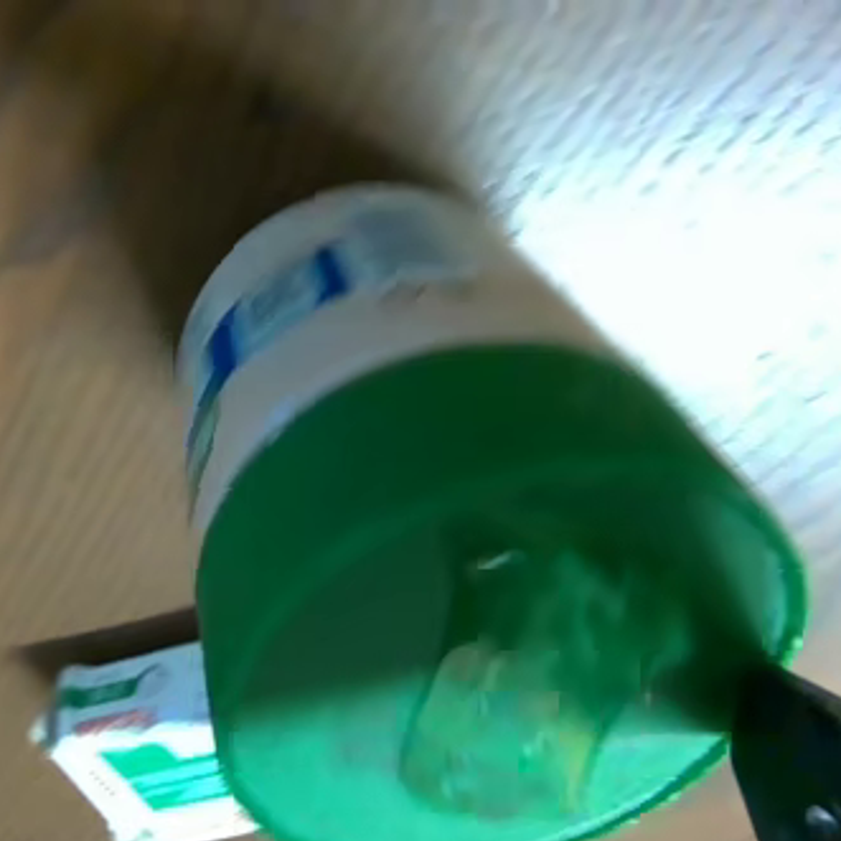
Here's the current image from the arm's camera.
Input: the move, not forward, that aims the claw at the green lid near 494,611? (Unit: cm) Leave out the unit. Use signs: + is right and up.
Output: (+1.9, +2.3)
